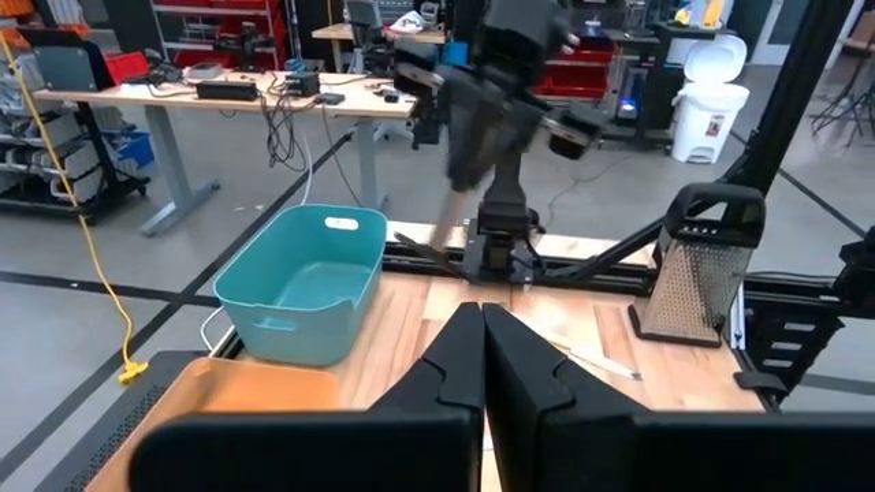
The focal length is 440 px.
| the metal grater at (706, 246) depth estimate | 59.8 cm |
| the metal grater at (706, 246) length | 24.8 cm |
| 3D dist the teal bin at (295, 286) to the metal grater at (706, 246) | 63.8 cm |
| width (the metal grater at (706, 246)) | 12.3 cm |
